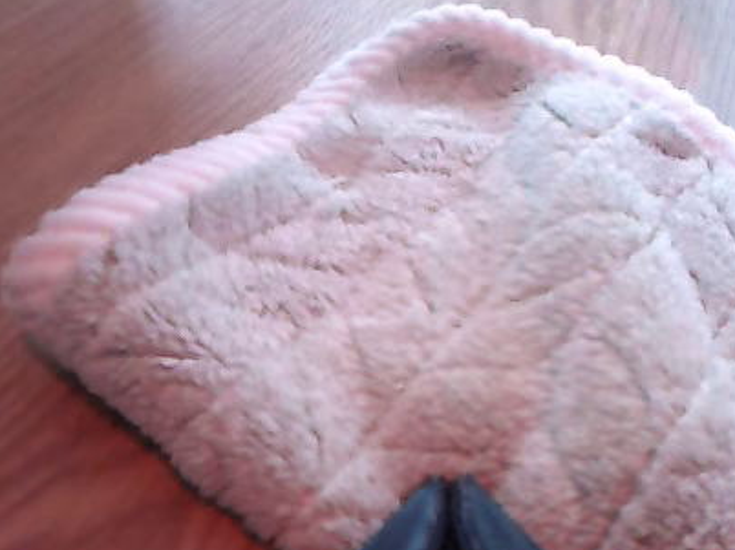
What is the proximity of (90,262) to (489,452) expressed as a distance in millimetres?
70

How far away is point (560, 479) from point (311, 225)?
2.56 inches

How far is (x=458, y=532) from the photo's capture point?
0.113m

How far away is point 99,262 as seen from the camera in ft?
0.445

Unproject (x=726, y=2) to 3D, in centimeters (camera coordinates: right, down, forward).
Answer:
(10.4, -7.9, 23.9)

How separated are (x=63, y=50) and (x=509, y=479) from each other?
0.162 m

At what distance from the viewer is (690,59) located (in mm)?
221

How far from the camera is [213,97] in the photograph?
20.7 centimetres

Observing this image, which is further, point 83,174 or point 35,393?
point 83,174

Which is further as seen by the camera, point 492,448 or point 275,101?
point 275,101

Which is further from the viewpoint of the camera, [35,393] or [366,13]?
[366,13]

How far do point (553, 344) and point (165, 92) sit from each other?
0.394 feet

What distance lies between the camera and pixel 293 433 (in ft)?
0.414

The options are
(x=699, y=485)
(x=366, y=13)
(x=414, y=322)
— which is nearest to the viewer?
(x=699, y=485)

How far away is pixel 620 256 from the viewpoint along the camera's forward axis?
0.489 feet

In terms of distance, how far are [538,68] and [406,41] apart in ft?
0.101

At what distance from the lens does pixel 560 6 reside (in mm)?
237

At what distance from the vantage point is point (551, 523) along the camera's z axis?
4.66 inches

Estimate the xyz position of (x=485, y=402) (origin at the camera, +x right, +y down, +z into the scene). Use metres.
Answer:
(0.019, 0.020, 0.130)

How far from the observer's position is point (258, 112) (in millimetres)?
203

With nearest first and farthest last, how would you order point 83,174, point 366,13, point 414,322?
point 414,322
point 83,174
point 366,13

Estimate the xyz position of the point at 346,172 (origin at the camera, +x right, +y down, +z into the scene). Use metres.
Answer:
(-0.004, -0.020, 0.166)
